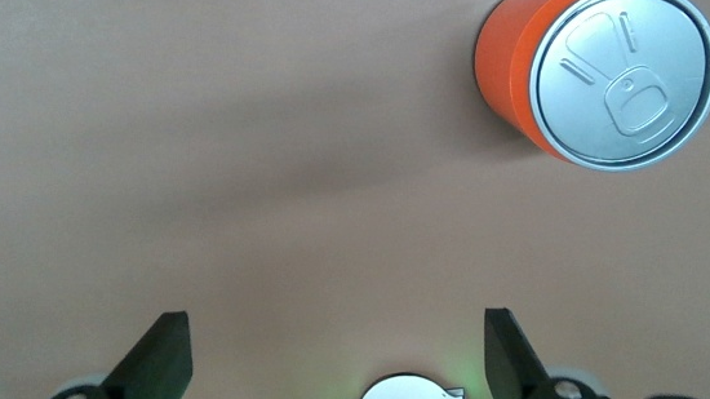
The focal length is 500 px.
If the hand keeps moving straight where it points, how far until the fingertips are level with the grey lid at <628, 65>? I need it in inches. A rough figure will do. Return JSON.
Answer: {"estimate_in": 11}
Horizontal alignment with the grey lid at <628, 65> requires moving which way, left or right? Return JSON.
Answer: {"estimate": "right"}
